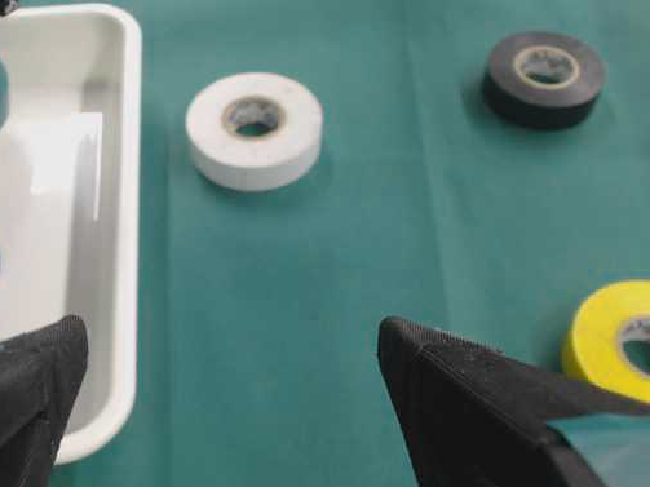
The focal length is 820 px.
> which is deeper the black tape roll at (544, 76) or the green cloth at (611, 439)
the black tape roll
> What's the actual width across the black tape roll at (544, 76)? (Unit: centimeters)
6cm
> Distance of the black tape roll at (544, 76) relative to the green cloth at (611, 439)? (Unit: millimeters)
435mm
